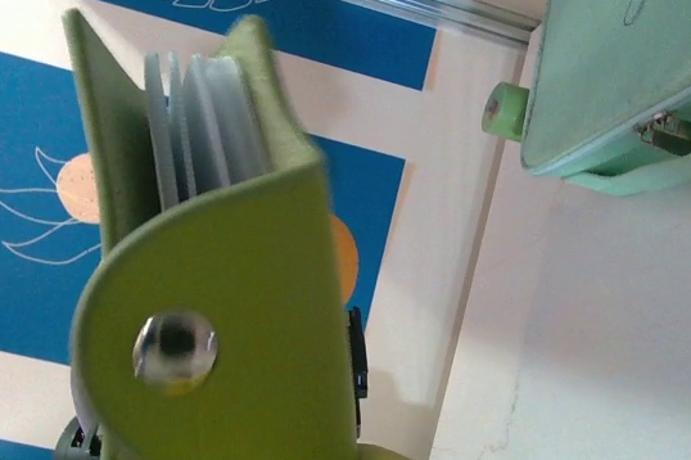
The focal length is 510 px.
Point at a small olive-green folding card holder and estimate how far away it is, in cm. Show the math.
Position in the image: (242, 256)
Edges: (94, 274), (334, 243)
Span in the image = √((334 - 94)² + (274 - 243)²) = 242 px
Physical span ≈ 3.2 cm
Depth = focal length · physical span / span in the image = 510 · 3.2 / 242 = 6.7 cm
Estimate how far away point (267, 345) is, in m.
0.07
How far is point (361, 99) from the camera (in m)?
0.75
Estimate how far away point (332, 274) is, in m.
0.07
